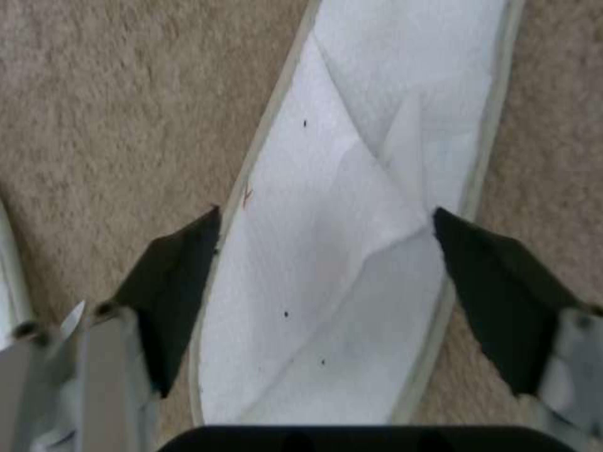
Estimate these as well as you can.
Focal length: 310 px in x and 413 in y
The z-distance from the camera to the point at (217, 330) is 6.1 in.
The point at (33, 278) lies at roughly 6.9 in from the camera.
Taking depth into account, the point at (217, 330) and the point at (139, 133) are 3.4 in apart.
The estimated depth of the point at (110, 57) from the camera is 6.4 in.
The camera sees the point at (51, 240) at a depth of 6.8 in.
